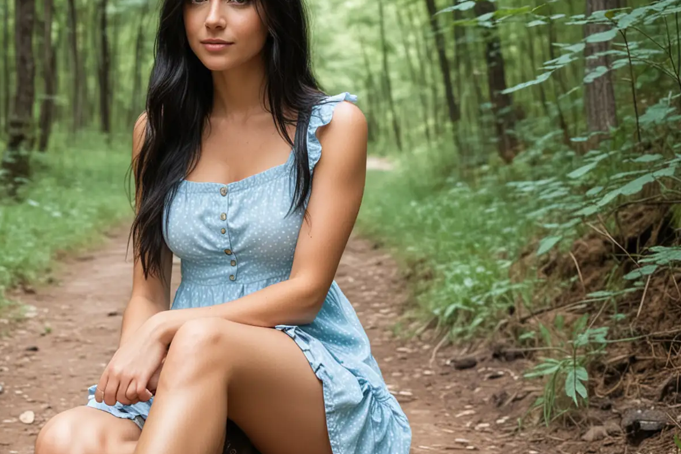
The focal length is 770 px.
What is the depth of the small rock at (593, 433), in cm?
277.1
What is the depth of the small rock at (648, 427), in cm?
261.5
